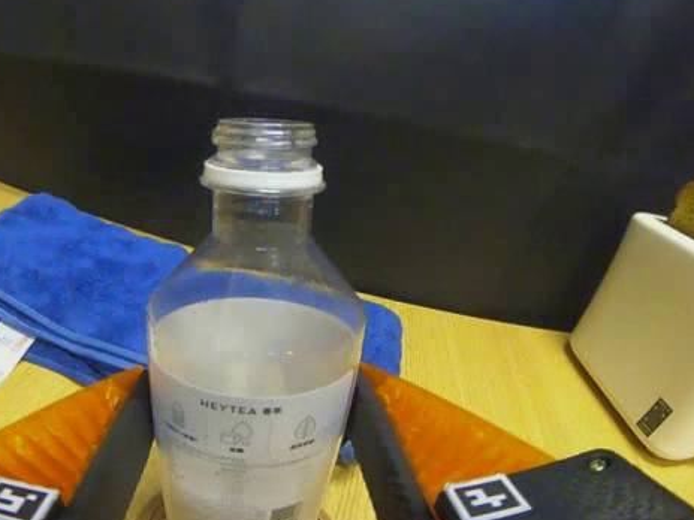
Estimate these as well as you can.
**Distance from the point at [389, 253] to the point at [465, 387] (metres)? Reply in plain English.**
Roughly 0.158 m.

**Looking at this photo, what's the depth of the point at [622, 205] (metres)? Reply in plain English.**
0.396 m or so.

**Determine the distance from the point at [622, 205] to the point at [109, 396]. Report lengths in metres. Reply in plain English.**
Somewhere around 0.438 m.

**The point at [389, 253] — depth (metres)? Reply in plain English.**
Depth: 0.438 m.

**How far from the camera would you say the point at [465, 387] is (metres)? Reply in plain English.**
0.350 m or so.

